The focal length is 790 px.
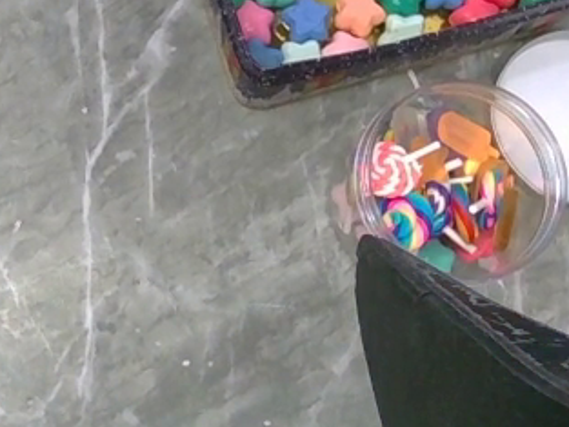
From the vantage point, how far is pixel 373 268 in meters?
0.143

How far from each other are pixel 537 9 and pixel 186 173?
169 mm

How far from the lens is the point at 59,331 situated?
1.141ft

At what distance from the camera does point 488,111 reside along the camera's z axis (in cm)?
38.0

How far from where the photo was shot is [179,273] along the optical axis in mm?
360

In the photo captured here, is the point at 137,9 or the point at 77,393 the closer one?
the point at 77,393

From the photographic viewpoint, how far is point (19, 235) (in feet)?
1.146

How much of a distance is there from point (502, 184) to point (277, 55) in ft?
0.374

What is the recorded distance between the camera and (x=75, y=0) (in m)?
0.367

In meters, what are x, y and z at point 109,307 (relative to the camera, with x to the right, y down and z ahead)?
(-0.080, 0.043, 0.353)

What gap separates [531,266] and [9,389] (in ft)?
0.808

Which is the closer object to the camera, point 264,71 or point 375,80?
point 264,71

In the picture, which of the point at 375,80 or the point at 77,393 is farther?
the point at 375,80

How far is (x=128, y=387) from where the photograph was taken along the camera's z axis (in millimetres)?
350

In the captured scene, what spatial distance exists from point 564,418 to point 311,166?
0.987ft

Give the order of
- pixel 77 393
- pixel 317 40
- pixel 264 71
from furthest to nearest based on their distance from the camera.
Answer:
pixel 317 40
pixel 77 393
pixel 264 71

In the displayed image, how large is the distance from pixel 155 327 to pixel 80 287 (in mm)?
38

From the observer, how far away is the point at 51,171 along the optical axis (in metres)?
0.355

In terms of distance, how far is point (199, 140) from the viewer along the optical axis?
14.54 inches

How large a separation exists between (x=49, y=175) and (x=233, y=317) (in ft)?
0.351

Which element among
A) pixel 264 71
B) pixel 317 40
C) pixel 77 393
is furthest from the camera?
pixel 317 40

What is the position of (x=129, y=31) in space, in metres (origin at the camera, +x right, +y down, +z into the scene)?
(-0.075, -0.088, 0.370)

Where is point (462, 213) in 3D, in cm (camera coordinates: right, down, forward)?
(7.1, -0.1, 33.7)
